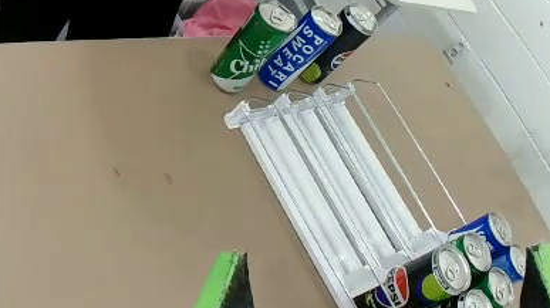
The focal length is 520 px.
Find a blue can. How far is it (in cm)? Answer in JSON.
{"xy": [319, 29], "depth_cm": 65.1}
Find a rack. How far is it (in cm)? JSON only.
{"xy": [357, 227], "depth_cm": 65.9}
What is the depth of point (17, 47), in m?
0.498
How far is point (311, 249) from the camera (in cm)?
59.1
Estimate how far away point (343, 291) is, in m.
0.581
